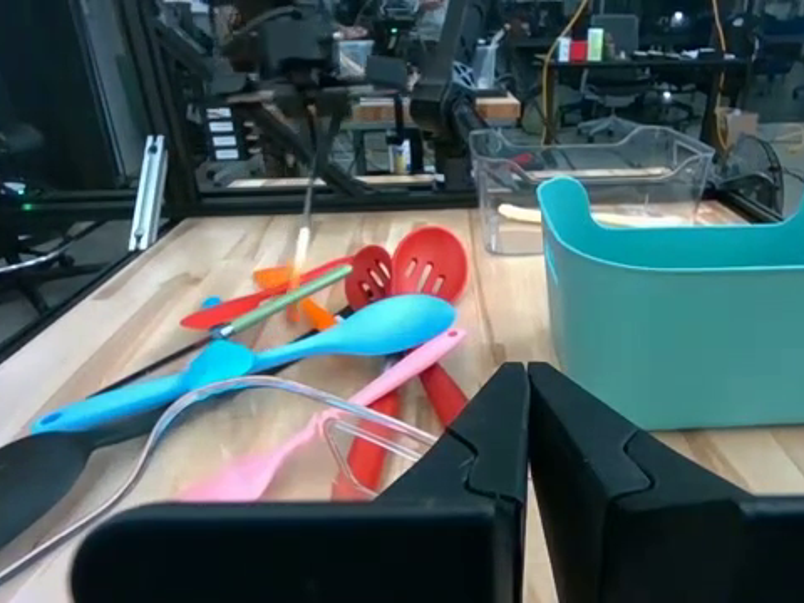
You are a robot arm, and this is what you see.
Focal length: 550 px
### Relative to where the hand is now, is the blue handle at (x=143, y=396) left or right?
Left

### Give the lateral move that would center the gripper on the pink spatula at (x=240, y=484).
Left: 14.1 centimeters

### How far should you strafe to line up with the blue spoon at (x=396, y=324)?
Left: 7.3 centimeters

### Estimate depth: the pink spatula at (x=240, y=484).
Around 29.1 centimeters

